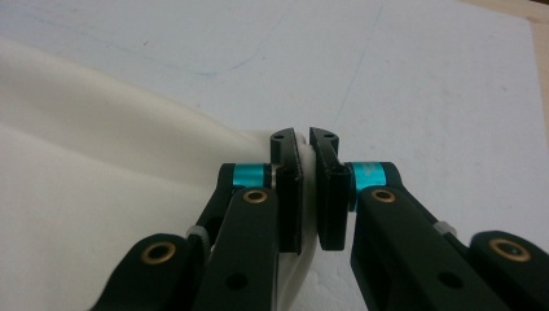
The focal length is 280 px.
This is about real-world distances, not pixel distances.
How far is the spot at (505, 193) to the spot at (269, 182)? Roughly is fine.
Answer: about 14 centimeters
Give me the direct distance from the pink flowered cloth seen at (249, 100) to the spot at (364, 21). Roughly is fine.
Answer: I can't spot any pink flowered cloth.
